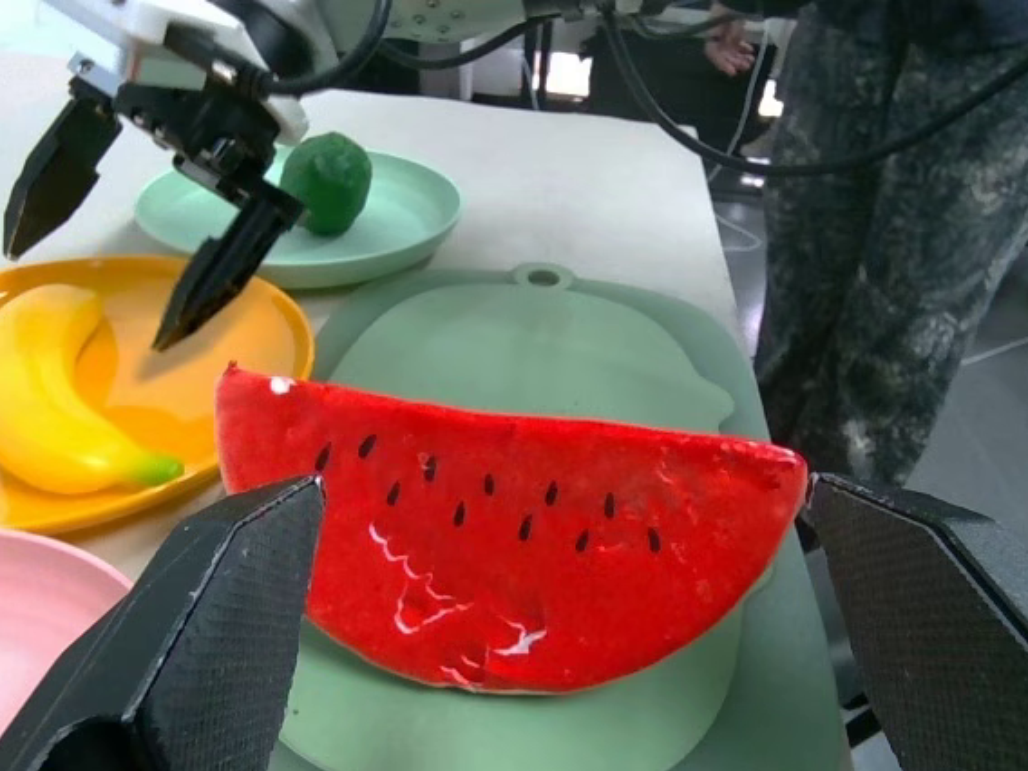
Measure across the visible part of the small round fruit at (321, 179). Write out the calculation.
True span ≈ 4.9 cm
Edges: (290, 155), (361, 209)
Span in pixels = sqrt((361 - 290)^2 + (209 - 155)^2) = 89 px
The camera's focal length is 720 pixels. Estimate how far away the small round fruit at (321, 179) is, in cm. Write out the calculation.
Depth = focal length * true span / span in pixels = 720 * 4.9 / 89 = 39.6 cm
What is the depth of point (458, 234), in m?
0.458
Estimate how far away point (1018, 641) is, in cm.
6.2
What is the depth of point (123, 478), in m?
0.251
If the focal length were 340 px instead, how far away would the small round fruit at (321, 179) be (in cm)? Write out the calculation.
Depth = focal length * true span / span in pixels = 340 * 4.9 / 89 = 18.7 cm
